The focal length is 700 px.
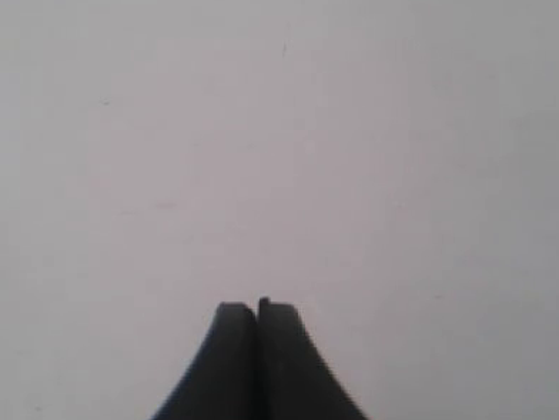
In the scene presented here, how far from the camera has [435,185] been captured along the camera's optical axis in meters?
0.276

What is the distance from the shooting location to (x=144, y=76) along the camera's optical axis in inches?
12.68

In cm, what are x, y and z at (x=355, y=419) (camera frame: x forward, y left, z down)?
(8.4, -0.9, 2.4)

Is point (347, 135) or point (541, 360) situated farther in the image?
point (347, 135)

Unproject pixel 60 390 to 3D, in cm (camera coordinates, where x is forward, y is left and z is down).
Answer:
(23.0, 7.1, 5.8)

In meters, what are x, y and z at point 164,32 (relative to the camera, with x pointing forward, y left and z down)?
(0.342, 0.057, -0.088)

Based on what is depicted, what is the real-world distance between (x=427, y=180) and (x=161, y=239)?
0.105 metres

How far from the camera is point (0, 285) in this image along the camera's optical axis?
25.5cm

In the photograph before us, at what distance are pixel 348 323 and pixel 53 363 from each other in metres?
0.100

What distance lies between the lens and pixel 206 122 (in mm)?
302

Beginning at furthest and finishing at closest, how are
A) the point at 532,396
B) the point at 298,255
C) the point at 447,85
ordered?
the point at 447,85, the point at 298,255, the point at 532,396

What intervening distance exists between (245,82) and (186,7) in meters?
0.067

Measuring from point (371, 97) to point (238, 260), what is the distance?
100 mm

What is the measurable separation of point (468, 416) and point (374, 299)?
0.154 feet

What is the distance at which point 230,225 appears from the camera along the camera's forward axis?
0.878 feet

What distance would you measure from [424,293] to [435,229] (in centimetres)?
2.8

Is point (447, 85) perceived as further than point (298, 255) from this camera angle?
Yes

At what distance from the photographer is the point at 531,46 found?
0.323 meters

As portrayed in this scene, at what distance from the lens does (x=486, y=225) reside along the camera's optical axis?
0.865 feet

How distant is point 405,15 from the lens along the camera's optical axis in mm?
341

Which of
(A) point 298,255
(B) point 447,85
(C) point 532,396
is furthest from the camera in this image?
(B) point 447,85

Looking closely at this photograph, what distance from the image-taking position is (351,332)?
239 mm
